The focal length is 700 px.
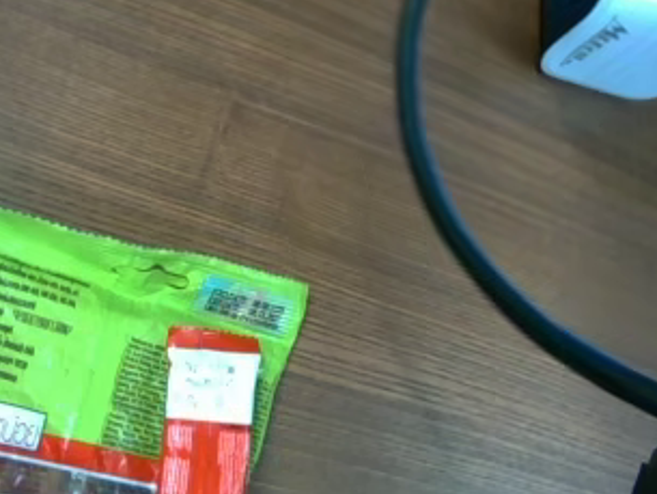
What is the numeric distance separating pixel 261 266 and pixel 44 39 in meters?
0.124

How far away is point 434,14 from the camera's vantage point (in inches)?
13.83

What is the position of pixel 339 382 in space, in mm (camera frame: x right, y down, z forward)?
(4, 57, 296)

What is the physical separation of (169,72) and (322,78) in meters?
0.070

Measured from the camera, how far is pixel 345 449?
0.292 m

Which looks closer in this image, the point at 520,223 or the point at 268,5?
the point at 268,5

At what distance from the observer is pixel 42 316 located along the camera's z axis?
0.230m

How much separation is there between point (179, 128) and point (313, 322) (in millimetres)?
98

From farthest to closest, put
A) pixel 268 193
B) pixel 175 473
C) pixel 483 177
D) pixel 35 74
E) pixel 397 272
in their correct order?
pixel 483 177
pixel 397 272
pixel 268 193
pixel 35 74
pixel 175 473

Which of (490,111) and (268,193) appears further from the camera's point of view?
(490,111)

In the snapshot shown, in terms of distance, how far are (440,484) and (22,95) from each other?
0.236 meters

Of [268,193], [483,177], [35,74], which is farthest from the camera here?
[483,177]

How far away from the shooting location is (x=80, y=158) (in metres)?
0.265

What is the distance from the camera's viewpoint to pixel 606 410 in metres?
0.355

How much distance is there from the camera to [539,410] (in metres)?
0.338

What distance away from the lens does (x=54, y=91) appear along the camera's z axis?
10.43 inches

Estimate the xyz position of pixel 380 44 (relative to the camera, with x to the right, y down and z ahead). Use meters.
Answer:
(0.024, -0.096, 0.334)

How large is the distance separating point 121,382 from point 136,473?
3.0 cm

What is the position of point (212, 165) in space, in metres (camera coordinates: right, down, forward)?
(-0.048, -0.034, 0.288)

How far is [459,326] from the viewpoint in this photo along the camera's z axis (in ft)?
1.070

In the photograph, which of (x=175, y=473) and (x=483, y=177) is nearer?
(x=175, y=473)

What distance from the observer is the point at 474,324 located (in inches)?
12.98

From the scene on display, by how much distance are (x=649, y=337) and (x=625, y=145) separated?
105mm
